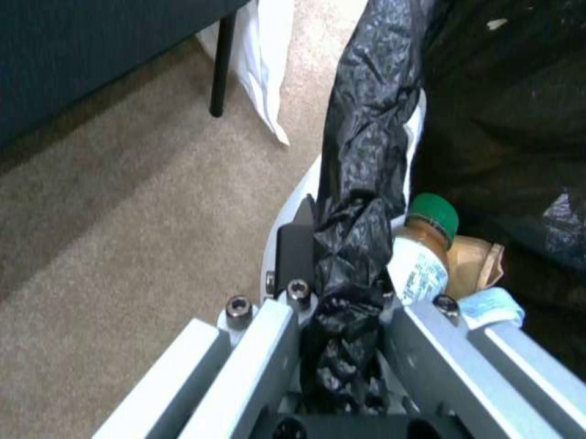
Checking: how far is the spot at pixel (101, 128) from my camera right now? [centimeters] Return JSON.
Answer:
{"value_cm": 49.2}
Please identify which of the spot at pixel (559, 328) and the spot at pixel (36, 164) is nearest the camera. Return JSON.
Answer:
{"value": "spot at pixel (559, 328)"}
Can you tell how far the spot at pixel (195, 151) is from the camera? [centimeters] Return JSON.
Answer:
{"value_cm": 53.7}
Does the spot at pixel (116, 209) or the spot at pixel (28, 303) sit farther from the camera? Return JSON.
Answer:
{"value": "spot at pixel (116, 209)"}
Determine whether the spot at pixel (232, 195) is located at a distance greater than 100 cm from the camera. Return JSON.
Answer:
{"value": false}
